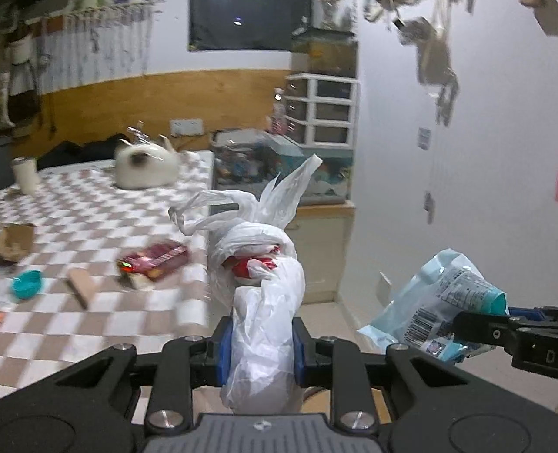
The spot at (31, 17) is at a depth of 1143 millimeters.
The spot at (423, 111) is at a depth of 812 millimeters.
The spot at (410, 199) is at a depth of 931 millimeters.
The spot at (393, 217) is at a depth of 1035 millimeters.
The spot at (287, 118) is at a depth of 1378 millimeters.
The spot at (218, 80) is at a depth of 1587 millimeters.
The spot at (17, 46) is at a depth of 1168 millimeters.
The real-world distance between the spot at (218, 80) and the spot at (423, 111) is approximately 1148 millimeters.
